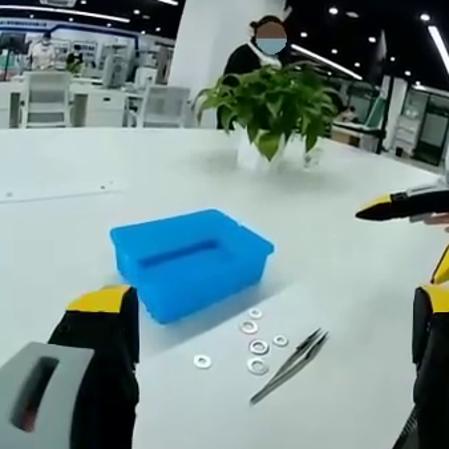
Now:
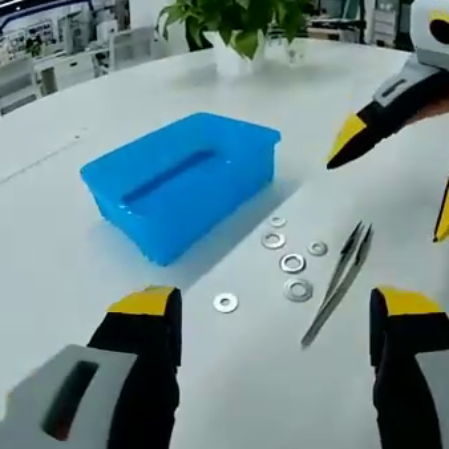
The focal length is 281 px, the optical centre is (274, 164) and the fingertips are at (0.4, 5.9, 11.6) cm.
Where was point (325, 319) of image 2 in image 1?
[271, 389]
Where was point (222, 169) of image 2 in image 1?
[221, 261]
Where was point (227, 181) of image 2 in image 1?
[223, 272]
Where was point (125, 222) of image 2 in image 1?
[138, 281]
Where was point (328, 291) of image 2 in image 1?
[278, 372]
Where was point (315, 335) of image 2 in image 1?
[262, 398]
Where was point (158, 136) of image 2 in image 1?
[178, 221]
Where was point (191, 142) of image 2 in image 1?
[202, 233]
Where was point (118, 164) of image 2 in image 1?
[143, 233]
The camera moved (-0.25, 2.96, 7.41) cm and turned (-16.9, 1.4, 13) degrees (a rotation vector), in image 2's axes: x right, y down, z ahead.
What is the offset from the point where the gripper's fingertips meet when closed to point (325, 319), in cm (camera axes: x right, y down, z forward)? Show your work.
Same point in image 1: (271, 389)
Lens distortion: too large to triangulate
Depth by eye ≈ 15.8 cm
Right of the camera ≈ 3.3 cm
Down from the camera ≈ 9.9 cm
Offset = (right, down, depth) - fingertips = (3.3, 9.9, 15.8) - (0.4, 5.9, 11.6) = (2.9, 4.0, 4.2) cm
Is that point where the fingertips would close? no
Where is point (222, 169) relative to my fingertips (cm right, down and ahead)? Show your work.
Same point in image 1: (221, 261)
Lens distortion: too large to triangulate
Depth by eye ≈ 22.2 cm
Right of the camera = (x - centre x) · depth / focal length = (222 - 274) · 22.2 / 281 = -4.1 cm
Down from the camera = (y - centre y) · depth / focal length = (169 - 164) · 22.2 / 281 = 0.4 cm
Offset = (right, down, depth) - fingertips = (-4.1, 0.4, 22.2) - (0.4, 5.9, 11.6) = (-4.5, -5.5, 10.6) cm
Is that point where the fingertips would close? no
